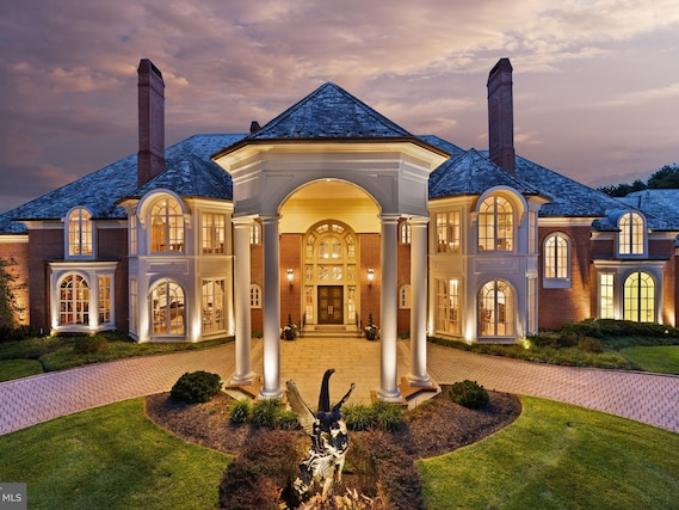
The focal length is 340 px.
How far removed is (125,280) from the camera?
62.1 feet

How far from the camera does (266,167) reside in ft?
31.7

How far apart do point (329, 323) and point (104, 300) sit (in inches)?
499

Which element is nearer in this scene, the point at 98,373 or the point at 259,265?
the point at 98,373

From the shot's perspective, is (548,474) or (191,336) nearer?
(548,474)

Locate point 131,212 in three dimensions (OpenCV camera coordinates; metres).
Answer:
(-11.03, -2.29, 17.77)

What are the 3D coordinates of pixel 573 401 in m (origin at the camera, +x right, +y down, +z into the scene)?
(7.17, 4.51, 10.88)

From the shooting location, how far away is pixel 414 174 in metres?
10.4

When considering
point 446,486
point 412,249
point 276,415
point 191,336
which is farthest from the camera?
point 191,336

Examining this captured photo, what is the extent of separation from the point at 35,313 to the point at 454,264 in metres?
23.4

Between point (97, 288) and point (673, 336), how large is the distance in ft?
99.7

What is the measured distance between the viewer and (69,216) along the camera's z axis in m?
18.5

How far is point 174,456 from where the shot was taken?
749 cm

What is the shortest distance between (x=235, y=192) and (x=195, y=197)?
7174 mm

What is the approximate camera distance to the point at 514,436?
8570mm

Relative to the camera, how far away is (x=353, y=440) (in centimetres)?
651

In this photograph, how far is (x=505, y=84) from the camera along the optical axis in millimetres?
19520

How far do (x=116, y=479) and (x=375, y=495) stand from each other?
17.0 feet

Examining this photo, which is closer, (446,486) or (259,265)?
(446,486)

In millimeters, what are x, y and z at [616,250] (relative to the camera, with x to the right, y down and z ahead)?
(15767, -283, 20299)

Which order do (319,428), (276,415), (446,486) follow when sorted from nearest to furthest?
(319,428)
(446,486)
(276,415)

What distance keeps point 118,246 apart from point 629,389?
935 inches

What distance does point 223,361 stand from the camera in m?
14.4
